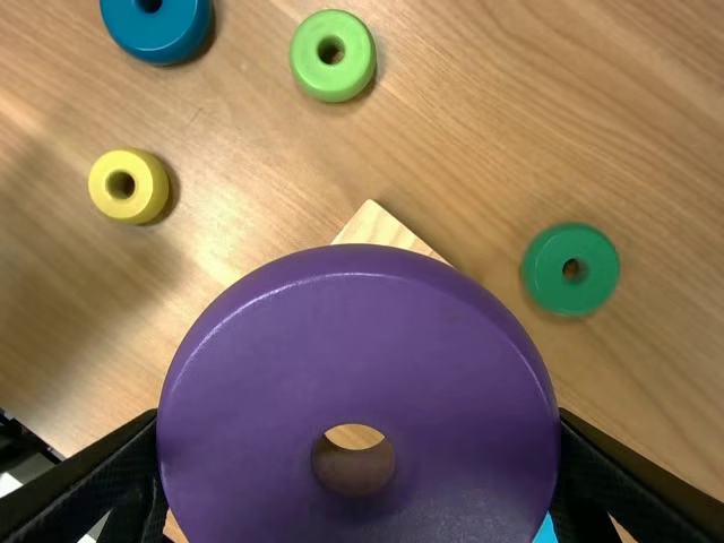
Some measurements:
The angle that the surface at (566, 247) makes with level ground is 1 deg.
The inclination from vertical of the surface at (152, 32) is 88 deg.
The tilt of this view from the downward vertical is 5 deg.
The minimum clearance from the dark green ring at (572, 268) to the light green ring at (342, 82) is 139 mm.
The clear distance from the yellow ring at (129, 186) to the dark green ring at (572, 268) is 229 mm.
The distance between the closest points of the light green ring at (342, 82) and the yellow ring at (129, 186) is 101 mm.
